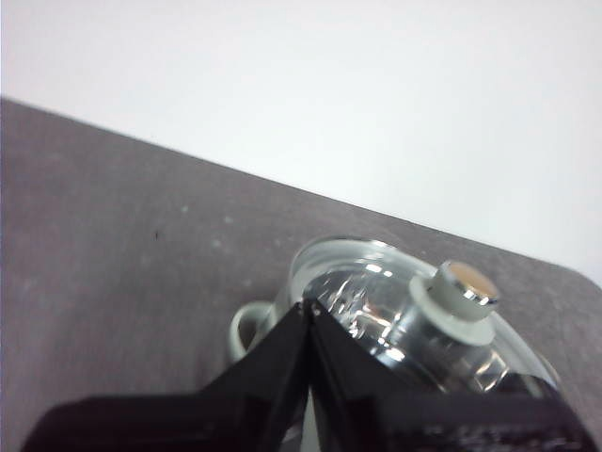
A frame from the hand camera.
**Question:** How far into the scene is the surface at <130, 336>, counting from the camera?
A) 247 millimetres
B) 643 millimetres
C) 398 millimetres
**Answer:** C

**Question:** what depth is the surface at <543, 106> at
A) 388 millimetres
B) 850 millimetres
**Answer:** B

**Question:** Could you work out the distance between the surface at <86, 101> and the surface at <130, 336>?
A) 330 millimetres
B) 480 millimetres
**Answer:** B

**Question:** Along the viewing direction, how far away is the surface at <397, 351>?
A) 355 millimetres
B) 515 millimetres
C) 244 millimetres
**Answer:** A

**Question:** Guess how far the surface at <225, 35> is from the lens.
A) 689 millimetres
B) 1578 millimetres
C) 1043 millimetres
**Answer:** A

**Question:** Could you estimate how far the surface at <324, 232> is from the camera?
A) 722 millimetres
B) 1188 millimetres
**Answer:** A

**Question:** dist the surface at <543, 106> to the surface at <194, 208>?
A) 392 millimetres
B) 702 millimetres
C) 219 millimetres
D) 123 millimetres
**Answer:** B

